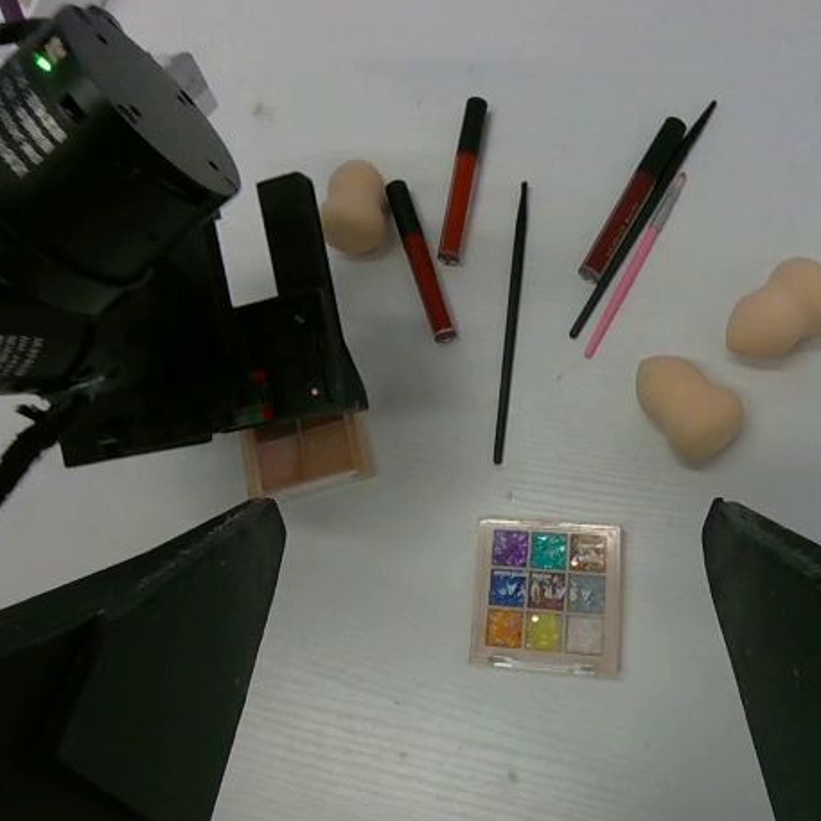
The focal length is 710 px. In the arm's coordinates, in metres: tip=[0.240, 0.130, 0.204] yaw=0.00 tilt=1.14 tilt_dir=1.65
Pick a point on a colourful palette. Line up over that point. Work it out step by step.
Colourful palette: at (548, 597)
Spot straight below the gripper: (572, 571)
Gap right in the picture: about -0.012 m
Gap up in the picture: about -0.012 m
Picture right, in the arm's axes = (cos(yaw), sin(yaw)) = (cos(0.00), sin(0.00)) = (1.000, 0.000)
Picture up, in the arm's axes = (-sin(yaw), cos(yaw)) = (0.000, 1.000)
Move = gap right * picture right + gap up * picture up = -0.012 * (1.000, 0.000) + (-0.012) * (0.000, 1.000) = (-0.012, -0.012) m
Goal = tip + move = (0.240, 0.130) + (-0.012, -0.012) = (0.228, 0.118) m
Length of the move = sqrt((-0.012)^2 + (-0.012)^2) = 0.017 m
Lined up before the move (within 0.02 m)? 0.017 < 0.02, so yes
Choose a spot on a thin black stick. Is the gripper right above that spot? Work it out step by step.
Thin black stick: at (523, 202)
Spot straight below the gripper: (572, 571)
Gap right in the picture: about -0.020 m
Gap up in the picture: about 0.204 m
Picture right, in the arm's axes = (cos(yaw), sin(yaw)) = (cos(0.00), sin(0.00)) = (1.000, 0.000)
Picture up, in the arm's axes = (-sin(yaw), cos(yaw)) = (0.000, 1.000)
Move = gap right * picture right + gap up * picture up = -0.020 * (1.000, 0.000) + 0.204 * (0.000, 1.000) = (-0.020, 0.204) m
Goal = tip + move = (0.240, 0.130) + (-0.020, 0.204) = (0.220, 0.334) m
Length of the move = sqrt((-0.020)^2 + 0.204^2) = 0.205 m
Lined up (within 0.02 m)? 0.205 >= 0.02, so no
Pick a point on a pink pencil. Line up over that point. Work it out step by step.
Pink pencil: at (663, 211)
Spot straight below the gripper: (572, 571)
Gap right in the picture: about 0.057 m
Gap up in the picture: about 0.190 m
Picture right, in the arm's axes = (cos(yaw), sin(yaw)) = (cos(0.00), sin(0.00)) = (1.000, 0.000)
Picture up, in the arm's axes = (-sin(yaw), cos(yaw)) = (0.000, 1.000)
Move = gap right * picture right + gap up * picture up = 0.057 * (1.000, 0.000) + 0.190 * (0.000, 1.000) = (0.057, 0.190) m
Goal = tip + move = (0.240, 0.130) + (0.057, 0.190) = (0.297, 0.320) m
Length of the move = sqrt(0.057^2 + 0.190^2) = 0.198 m
Lined up before the move (within 0.02 m)? 0.198 >= 0.02, so no
